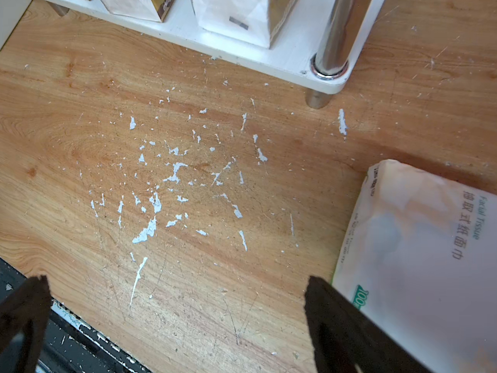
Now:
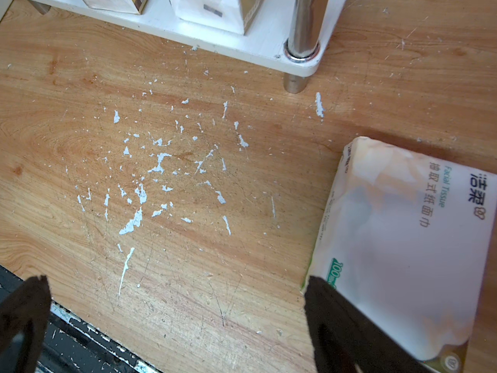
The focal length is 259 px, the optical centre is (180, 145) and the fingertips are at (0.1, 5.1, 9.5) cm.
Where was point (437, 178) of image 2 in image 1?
[471, 209]
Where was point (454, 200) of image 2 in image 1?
[490, 233]
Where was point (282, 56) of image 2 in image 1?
[308, 72]
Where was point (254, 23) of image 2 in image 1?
[279, 37]
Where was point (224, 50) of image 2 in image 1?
[247, 62]
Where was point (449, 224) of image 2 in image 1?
[484, 257]
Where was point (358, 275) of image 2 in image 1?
[385, 304]
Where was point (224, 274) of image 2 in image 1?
[239, 291]
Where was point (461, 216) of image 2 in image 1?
out of view
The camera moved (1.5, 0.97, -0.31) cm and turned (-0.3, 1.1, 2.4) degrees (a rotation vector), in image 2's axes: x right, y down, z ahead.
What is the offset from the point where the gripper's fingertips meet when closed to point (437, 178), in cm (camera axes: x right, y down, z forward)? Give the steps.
In image 1: (471, 209)
Lens distortion: small
Without the rotation = (471, 209) rotated by (0.3, -1.1, -2.4) degrees = (462, 194)
Parallax in x = 462 - 437 = 25 px
Pixels from centre = 462 - 180 = 282 px
Depth = (focal length × move right - pixels from centre × move ahead) / parallax = (259 × 1.5 - 282 × (-0.31)) / 25 = (388.5 - (-87.42)) / 25 = 475.92 / 25 = 19.0 cm
Right of the camera = (x - centre x) × depth / focal length = (437 - 180) × 19.0 / 259 = 18.9 cm
Down from the camera = (y - centre y) × depth / focal length = (178 - 145) × 19.0 / 259 = 2.4 cm
From the fingertips = (right, down, depth) - fingertips = (18.9, 2.4, 19.0) - (0.1, 5.1, 9.5) = (18.8, -2.7, 9.5) cm
Between the fingers? no
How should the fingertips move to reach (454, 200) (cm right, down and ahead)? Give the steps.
In image 1: (490, 233)
Lens distortion: small
Without the rotation = (490, 233) rotated by (0.3, -1.1, -2.4) degrees = (481, 217)
Parallax in x = 481 - 454 = 27 px
Pixels from centre = 481 - 180 = 301 px
Depth = (focal length × move right - pixels from centre × move ahead) / parallax = (259 × 1.5 - 301 × (-0.31)) / 27 = (388.5 - (-93.31)) / 27 = 481.81 / 27 = 17.8 cm
Right of the camera ≈ 18.9 cm
Down from the camera ≈ 3.6 cm
From the fingertips = (right, down, depth) - fingertips = (18.9, 3.6, 17.8) - (0.1, 5.1, 9.5) = (18.8, -1.5, 8.3) cm
Between the fingers? no
